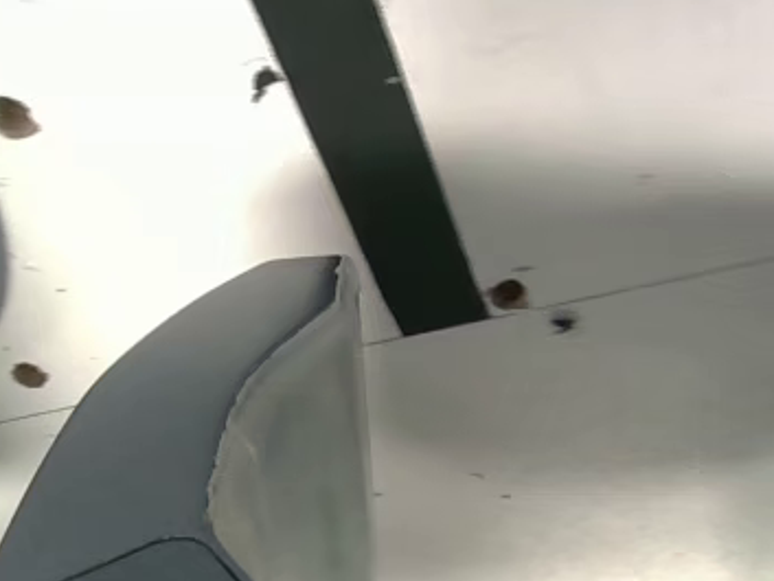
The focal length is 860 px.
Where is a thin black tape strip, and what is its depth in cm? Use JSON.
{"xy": [334, 58], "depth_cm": 14.7}
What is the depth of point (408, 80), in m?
0.15
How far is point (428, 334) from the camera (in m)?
0.19
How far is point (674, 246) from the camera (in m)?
0.17
